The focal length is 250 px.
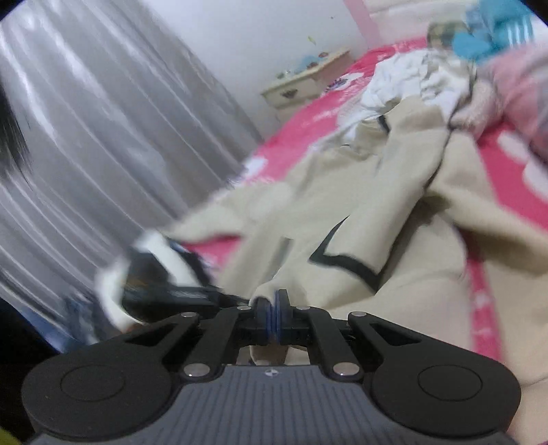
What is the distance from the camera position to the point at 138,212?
137.1 cm

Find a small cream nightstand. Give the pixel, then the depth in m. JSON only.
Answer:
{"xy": [301, 85], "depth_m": 1.296}

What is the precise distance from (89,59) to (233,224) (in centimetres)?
138.2

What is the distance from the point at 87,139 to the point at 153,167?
0.45m

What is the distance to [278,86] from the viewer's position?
1.42 metres

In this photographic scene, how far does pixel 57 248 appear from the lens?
1.12 m

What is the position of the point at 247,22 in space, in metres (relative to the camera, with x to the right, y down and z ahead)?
(-0.167, -1.335, 1.195)

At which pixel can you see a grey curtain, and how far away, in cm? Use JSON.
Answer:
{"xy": [85, 136], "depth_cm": 104.3}

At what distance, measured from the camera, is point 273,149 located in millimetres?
610

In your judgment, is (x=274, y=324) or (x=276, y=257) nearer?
(x=274, y=324)

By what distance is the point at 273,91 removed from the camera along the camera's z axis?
59.06 inches

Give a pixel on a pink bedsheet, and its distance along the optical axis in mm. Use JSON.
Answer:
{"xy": [301, 113], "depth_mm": 679}

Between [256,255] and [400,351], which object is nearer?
[400,351]

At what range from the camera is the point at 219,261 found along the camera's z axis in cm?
43.0

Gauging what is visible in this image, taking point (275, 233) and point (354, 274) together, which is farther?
point (275, 233)

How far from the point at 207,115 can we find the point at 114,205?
2.519ft

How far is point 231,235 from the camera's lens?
460 millimetres

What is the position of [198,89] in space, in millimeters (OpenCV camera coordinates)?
(-444, -858, 1295)

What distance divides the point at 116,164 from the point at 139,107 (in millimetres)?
346

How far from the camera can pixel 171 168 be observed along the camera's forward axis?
140.3cm
